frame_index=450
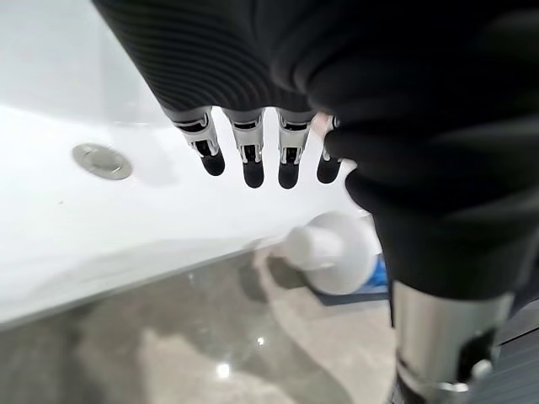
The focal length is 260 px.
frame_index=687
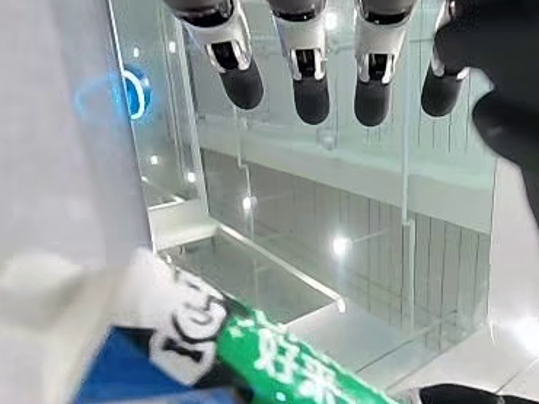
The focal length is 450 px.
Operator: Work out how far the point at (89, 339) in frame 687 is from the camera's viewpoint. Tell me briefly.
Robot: Close to 11.6 centimeters.
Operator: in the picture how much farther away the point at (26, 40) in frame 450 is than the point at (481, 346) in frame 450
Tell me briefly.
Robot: 16.2 centimeters behind.
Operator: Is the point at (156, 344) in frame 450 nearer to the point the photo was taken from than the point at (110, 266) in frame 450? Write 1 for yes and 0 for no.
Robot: 1
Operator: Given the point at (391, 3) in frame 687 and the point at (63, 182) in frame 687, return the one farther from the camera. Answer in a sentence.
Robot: The point at (63, 182) in frame 687, it's more distant.
